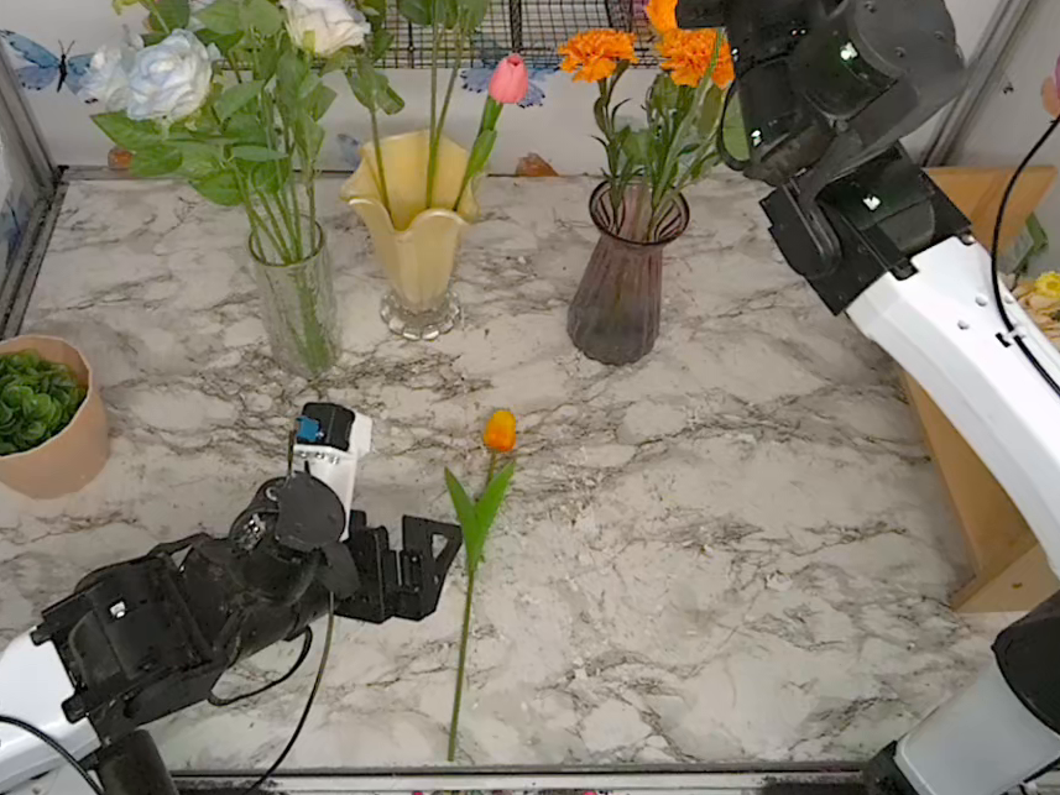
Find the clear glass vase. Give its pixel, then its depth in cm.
(298, 307), 97.8 cm
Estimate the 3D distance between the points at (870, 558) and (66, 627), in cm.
74.5
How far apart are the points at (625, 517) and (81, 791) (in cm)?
53.5
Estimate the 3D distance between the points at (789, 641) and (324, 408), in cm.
51.4
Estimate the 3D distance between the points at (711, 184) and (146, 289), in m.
0.729
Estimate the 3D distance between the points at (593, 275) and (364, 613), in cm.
46.0
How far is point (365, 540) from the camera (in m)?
0.632
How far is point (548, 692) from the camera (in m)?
0.830
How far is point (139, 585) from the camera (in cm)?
54.9
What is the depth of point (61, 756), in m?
0.471
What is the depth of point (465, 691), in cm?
83.0
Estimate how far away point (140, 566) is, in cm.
56.0
